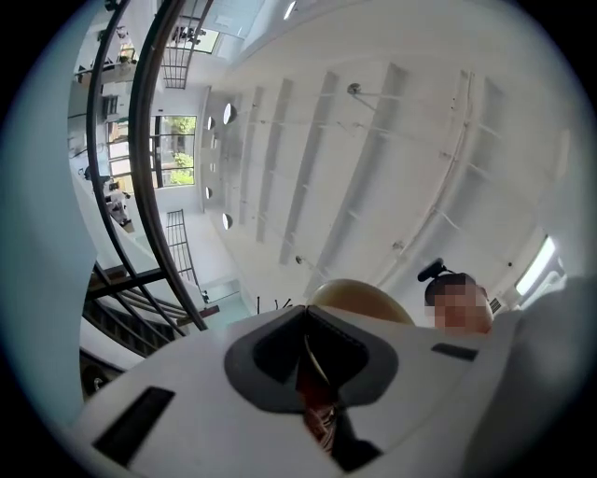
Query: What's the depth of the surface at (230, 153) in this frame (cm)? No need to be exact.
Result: Looking through the camera, the surface at (230, 153) is about 508 centimeters away.
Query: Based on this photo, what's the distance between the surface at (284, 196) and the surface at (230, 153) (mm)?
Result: The surface at (230, 153) lies at a distance from the surface at (284, 196) of about 3595 millimeters.
